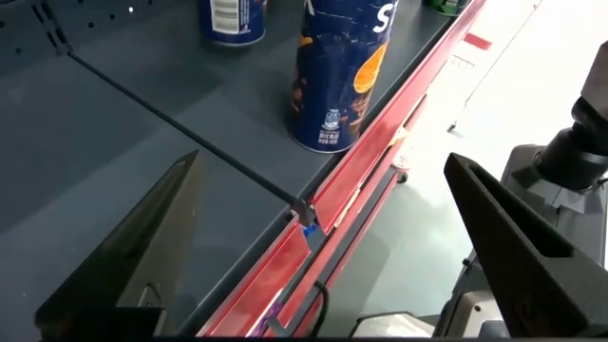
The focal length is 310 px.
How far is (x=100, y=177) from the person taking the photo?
0.234 metres

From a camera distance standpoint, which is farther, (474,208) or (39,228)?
(39,228)

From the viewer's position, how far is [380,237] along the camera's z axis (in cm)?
127.6

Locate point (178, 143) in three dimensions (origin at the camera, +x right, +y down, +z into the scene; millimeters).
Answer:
(-105, -29, 262)

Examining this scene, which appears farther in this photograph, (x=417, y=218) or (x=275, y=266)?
(x=417, y=218)

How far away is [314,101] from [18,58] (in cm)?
28.0

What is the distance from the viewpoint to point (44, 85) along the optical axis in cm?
28.5

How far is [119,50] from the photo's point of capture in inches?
12.84

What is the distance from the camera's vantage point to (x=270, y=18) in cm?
40.5

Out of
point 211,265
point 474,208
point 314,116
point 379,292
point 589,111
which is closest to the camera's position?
point 474,208

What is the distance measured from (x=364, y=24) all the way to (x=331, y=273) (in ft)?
3.195

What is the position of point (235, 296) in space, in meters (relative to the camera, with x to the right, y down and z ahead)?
(-0.043, 0.073, 0.195)

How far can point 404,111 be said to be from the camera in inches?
14.20

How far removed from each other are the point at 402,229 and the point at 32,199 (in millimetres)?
1262

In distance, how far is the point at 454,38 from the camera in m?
0.459

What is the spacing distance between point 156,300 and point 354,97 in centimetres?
19.8

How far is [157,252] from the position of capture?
8.4 centimetres

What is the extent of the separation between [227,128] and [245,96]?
0.047 m

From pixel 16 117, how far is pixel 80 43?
0.361 ft

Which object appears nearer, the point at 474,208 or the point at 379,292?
the point at 474,208

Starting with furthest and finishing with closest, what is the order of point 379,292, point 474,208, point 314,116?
point 379,292 → point 314,116 → point 474,208

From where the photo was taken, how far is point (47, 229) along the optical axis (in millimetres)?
206

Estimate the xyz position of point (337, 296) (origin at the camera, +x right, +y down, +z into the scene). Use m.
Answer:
(0.119, 0.416, 1.103)
